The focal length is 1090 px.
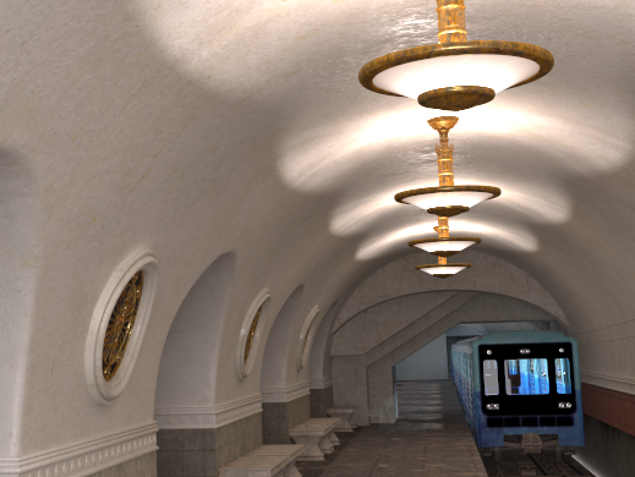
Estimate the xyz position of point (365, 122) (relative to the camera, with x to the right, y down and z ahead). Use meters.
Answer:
(0.44, -1.07, 10.10)

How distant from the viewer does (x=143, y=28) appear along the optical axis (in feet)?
18.0

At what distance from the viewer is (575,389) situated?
23.3 meters

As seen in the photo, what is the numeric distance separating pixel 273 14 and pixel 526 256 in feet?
52.9

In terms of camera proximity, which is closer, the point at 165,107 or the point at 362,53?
the point at 165,107

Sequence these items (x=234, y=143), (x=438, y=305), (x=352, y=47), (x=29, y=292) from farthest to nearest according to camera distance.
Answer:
(x=438, y=305) → (x=234, y=143) → (x=352, y=47) → (x=29, y=292)

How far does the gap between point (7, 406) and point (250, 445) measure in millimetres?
8343

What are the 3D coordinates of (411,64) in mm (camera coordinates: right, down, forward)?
(468, -874, 5477)

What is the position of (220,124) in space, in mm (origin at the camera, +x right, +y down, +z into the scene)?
(-692, -819, 7719)

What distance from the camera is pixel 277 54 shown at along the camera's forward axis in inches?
279

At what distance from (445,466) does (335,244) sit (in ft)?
12.5

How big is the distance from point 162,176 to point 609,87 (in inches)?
139

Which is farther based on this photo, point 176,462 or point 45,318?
point 176,462

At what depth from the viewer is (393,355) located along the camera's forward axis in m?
27.2

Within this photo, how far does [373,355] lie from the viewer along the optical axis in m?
26.4

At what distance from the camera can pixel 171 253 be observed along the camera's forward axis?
903 cm

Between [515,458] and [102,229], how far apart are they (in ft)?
78.6

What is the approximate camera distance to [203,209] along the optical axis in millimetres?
9134

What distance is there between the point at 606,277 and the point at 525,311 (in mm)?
10224

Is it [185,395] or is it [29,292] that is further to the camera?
[185,395]

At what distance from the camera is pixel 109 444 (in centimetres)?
831

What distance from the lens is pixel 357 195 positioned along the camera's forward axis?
1392 centimetres

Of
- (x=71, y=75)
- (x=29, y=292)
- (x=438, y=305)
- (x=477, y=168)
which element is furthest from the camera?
(x=438, y=305)
